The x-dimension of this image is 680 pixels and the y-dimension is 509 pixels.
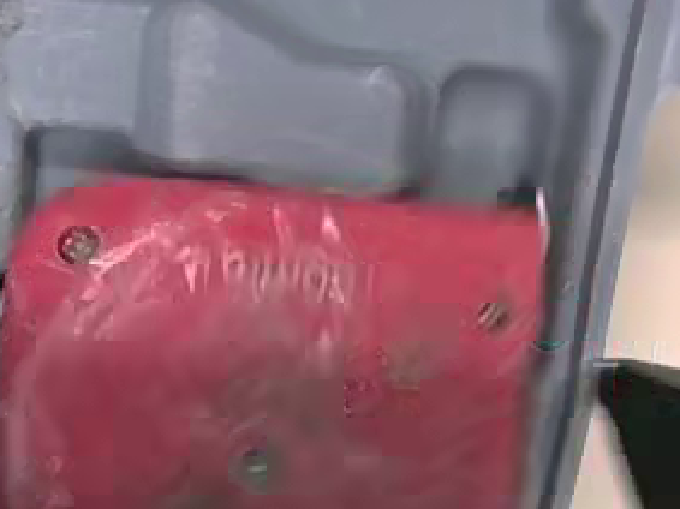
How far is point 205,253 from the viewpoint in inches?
3.61

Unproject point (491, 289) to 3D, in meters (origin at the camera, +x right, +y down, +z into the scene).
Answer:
(0.014, 0.004, 0.095)

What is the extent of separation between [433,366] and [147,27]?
0.051 meters

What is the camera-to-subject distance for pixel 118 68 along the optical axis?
0.109m

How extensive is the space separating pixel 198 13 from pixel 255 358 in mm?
42

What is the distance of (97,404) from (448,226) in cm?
3.8

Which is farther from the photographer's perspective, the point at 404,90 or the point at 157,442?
the point at 404,90

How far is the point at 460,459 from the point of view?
0.311 feet

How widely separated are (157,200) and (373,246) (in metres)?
0.022

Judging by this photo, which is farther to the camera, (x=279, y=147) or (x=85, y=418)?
(x=279, y=147)

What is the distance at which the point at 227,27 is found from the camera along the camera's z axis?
10.8 centimetres

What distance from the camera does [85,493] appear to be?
3.47 inches

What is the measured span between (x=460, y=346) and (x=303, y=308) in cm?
1.6

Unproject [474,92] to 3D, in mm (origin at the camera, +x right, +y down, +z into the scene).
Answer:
(16, -20, 119)

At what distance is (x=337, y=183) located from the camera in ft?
0.369

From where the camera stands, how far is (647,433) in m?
0.098

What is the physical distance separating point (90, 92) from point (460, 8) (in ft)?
0.147

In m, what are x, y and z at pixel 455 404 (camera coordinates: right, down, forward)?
(0.011, 0.015, 0.095)

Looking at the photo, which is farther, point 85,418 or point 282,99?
point 282,99

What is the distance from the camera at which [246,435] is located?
0.090 metres

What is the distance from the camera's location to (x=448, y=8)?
0.382ft
